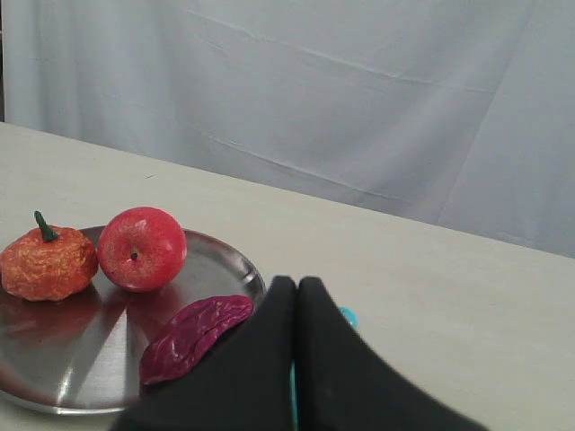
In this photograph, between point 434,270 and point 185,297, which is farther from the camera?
point 434,270

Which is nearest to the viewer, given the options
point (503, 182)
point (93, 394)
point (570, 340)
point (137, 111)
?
point (93, 394)

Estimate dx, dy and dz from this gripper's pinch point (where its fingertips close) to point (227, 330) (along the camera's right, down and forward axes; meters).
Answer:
(-0.054, 0.085, 0.277)

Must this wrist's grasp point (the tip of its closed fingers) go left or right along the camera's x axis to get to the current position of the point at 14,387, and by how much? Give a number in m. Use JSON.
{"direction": "left", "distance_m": 0.195}

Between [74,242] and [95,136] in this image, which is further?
[95,136]

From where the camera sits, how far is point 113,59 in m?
1.05

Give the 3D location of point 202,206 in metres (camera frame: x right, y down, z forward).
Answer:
(-0.119, 0.011, 0.628)

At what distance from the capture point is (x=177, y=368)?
1.136ft

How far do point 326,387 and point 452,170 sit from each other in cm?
100.4

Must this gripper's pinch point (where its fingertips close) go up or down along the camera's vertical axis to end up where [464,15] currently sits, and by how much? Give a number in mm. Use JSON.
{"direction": "up", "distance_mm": 392}

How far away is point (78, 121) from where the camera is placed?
3.710 ft

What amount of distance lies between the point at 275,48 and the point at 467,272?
662 millimetres

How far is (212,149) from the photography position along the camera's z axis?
111.7cm

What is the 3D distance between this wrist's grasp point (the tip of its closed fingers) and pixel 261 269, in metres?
0.39

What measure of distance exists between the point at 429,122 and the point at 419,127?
23mm

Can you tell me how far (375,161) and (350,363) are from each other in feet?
3.27

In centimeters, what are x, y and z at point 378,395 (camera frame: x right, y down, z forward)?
(1.3, 2.8, 6.4)

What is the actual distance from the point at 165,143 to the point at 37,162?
0.46 metres

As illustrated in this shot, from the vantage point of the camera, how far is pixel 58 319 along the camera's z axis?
0.39 m

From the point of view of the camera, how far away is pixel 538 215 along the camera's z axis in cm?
97.1

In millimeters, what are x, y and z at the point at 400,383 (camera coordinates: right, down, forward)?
(18, 29, 69)

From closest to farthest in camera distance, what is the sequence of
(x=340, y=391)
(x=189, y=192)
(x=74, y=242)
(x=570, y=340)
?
1. (x=340, y=391)
2. (x=74, y=242)
3. (x=570, y=340)
4. (x=189, y=192)

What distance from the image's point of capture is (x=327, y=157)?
3.509ft

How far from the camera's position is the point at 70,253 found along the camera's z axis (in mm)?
407

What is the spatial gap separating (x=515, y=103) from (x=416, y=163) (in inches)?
9.05

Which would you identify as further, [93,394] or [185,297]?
[185,297]

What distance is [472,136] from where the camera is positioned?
95.9 centimetres
